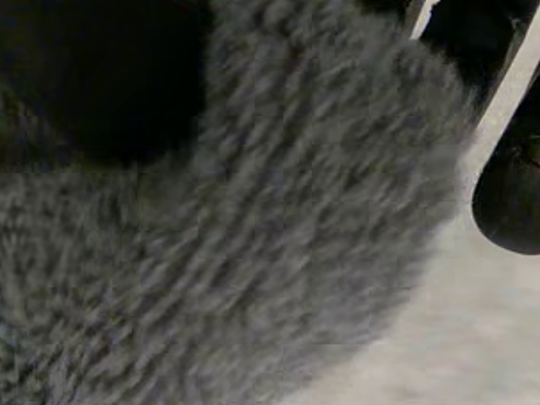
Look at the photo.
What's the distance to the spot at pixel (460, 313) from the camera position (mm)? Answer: 664 mm
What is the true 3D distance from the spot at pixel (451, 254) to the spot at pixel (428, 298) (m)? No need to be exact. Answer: 0.05 m
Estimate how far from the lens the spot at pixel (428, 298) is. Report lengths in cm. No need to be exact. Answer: 68 cm
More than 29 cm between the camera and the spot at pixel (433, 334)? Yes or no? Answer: Yes
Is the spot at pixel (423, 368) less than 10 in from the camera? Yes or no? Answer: No
